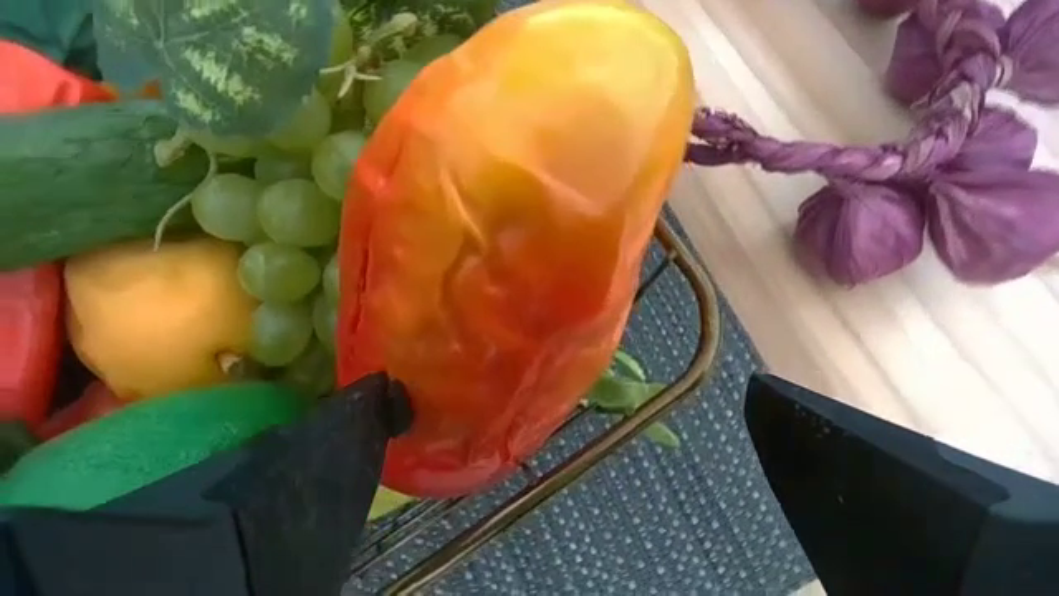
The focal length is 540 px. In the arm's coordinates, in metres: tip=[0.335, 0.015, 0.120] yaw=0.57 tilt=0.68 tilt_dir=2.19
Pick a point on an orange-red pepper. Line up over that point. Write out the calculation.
Orange-red pepper: pixel (523, 154)
Going straight down, the gripper lands at: (573, 393)
Error right in the picture ≈ -0.009 m
Error up in the picture ≈ 0.028 m
Picture right, in the arm's axes = (cos(yaw), sin(yaw)) = (cos(0.57), sin(0.57)) = (0.842, 0.540)
Picture up, in the arm's axes = (-sin(yaw), cos(yaw)) = (-0.540, 0.842)
Move = error right · picture right + error up · picture up = -0.009 · (0.842, 0.540) + 0.028 · (-0.540, 0.842) = (-0.023, 0.019) m
Goal = tip + move = (0.335, 0.015) + (-0.023, 0.019) = (0.312, 0.034) m
Length of the move = √((-0.023)² + 0.019²) = 0.030 m
Lined up already (within 0.02 m)? 0.030 ≥ 0.02, so no
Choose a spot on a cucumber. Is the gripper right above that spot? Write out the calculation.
Cucumber: pixel (90, 192)
Going straight down, the gripper lands at: (573, 393)
Error right in the picture ≈ -0.116 m
Error up in the picture ≈ 0.048 m
Picture right, in the arm's axes = (cos(yaw), sin(yaw)) = (cos(0.57), sin(0.57)) = (0.842, 0.540)
Picture up, in the arm's axes = (-sin(yaw), cos(yaw)) = (-0.540, 0.842)
Move = error right · picture right + error up · picture up = -0.116 · (0.842, 0.540) + 0.048 · (-0.540, 0.842) = (-0.124, -0.022) m
Goal = tip + move = (0.335, 0.015) + (-0.124, -0.022) = (0.211, -0.007) m
Length of the move = √((-0.124)² + (-0.022)²) = 0.126 m
Lined up (within 0.02 m)? 0.126 ≥ 0.02, so no
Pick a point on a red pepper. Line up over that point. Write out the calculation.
Red pepper: pixel (42, 85)
Going straight down, the gripper lands at: (573, 393)
Error right in the picture ≈ -0.140 m
Error up in the picture ≈ 0.083 m
Picture right, in the arm's axes = (cos(yaw), sin(yaw)) = (cos(0.57), sin(0.57)) = (0.842, 0.540)
Picture up, in the arm's axes = (-sin(yaw), cos(yaw)) = (-0.540, 0.842)
Move = error right · picture right + error up · picture up = -0.140 · (0.842, 0.540) + 0.083 · (-0.540, 0.842) = (-0.163, -0.006) m
Goal = tip + move = (0.335, 0.015) + (-0.163, -0.006) = (0.172, 0.009) m
Length of the move = √((-0.163)² + (-0.006)²) = 0.163 m
Lined up already (within 0.02 m)? 0.163 ≥ 0.02, so no
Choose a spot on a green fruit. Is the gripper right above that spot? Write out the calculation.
Green fruit: pixel (167, 431)
Going straight down, the gripper lands at: (573, 393)
Error right in the picture ≈ -0.085 m
Error up in the picture ≈ -0.007 m
Picture right, in the arm's axes = (cos(yaw), sin(yaw)) = (cos(0.57), sin(0.57)) = (0.842, 0.540)
Picture up, in the arm's axes = (-sin(yaw), cos(yaw)) = (-0.540, 0.842)
Move = error right · picture right + error up · picture up = -0.085 · (0.842, 0.540) + (-0.007) · (-0.540, 0.842) = (-0.068, -0.052) m
Goal = tip + move = (0.335, 0.015) + (-0.068, -0.052) = (0.267, -0.037) m
Length of the move = √((-0.068)² + (-0.052)²) = 0.086 m
Lined up (within 0.02 m)? 0.086 ≥ 0.02, so no
